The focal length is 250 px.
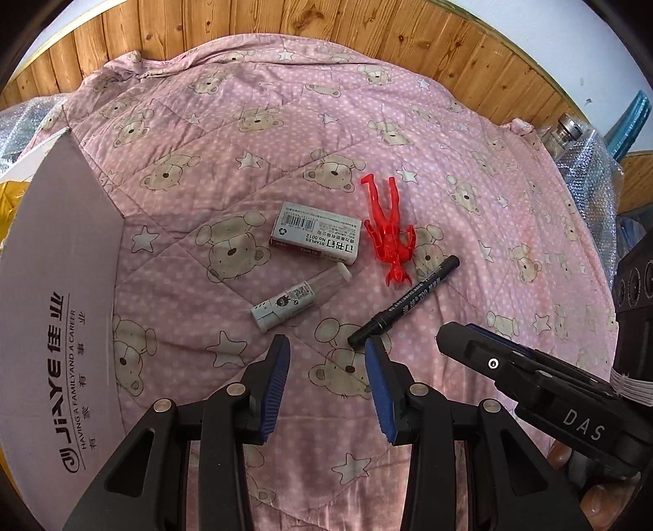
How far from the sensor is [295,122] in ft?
0.880

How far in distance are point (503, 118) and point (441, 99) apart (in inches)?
9.37

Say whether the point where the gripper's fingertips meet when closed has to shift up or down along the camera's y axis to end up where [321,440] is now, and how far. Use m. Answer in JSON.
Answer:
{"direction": "down", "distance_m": 0.081}

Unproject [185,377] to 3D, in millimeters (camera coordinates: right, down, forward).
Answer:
(-100, 72, 147)

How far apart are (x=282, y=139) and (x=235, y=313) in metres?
0.199

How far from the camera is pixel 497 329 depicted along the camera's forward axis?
21.4 centimetres

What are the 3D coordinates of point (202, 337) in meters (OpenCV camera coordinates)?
(-0.089, 0.043, 0.160)

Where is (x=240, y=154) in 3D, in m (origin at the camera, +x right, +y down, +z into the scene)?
(-0.091, -0.129, 0.231)

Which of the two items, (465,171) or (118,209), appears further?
(465,171)

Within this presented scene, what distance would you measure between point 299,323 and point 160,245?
13.6cm

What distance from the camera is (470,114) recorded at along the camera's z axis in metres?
0.387

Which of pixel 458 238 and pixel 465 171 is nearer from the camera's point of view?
pixel 458 238

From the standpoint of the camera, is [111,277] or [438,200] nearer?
[111,277]

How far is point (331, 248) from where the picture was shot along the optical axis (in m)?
0.192

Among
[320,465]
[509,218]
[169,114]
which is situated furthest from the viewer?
[509,218]

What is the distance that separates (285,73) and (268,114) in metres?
0.119

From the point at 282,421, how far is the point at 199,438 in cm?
9.9

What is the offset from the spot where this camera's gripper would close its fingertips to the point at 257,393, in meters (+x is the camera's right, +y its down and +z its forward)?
(-0.023, 0.005, -0.055)

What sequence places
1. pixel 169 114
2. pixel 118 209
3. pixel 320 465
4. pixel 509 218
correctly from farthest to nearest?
pixel 509 218 → pixel 169 114 → pixel 118 209 → pixel 320 465

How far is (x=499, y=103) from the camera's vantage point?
38.0cm

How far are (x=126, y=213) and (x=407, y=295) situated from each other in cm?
27.2

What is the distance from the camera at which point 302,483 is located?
0.438ft

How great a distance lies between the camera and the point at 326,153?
0.253 metres

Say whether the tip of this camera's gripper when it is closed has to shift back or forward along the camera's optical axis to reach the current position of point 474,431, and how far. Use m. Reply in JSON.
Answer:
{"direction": "back", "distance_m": 0.071}

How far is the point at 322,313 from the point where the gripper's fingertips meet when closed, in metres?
0.057

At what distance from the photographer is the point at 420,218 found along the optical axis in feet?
0.799

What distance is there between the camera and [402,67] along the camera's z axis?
346 mm
